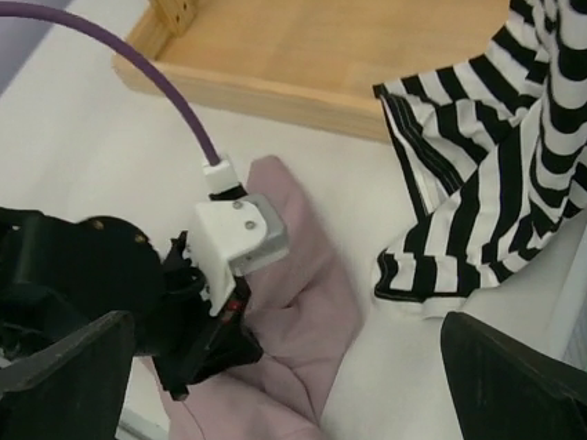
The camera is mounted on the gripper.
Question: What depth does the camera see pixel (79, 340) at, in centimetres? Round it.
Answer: 12 cm

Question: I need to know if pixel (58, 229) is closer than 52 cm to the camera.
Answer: Yes

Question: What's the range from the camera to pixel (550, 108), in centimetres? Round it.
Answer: 31 cm

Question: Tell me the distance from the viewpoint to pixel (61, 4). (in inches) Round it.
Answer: 37 in

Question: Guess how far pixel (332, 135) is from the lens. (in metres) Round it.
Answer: 0.61 m

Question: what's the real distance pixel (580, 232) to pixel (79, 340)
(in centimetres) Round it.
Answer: 46 cm

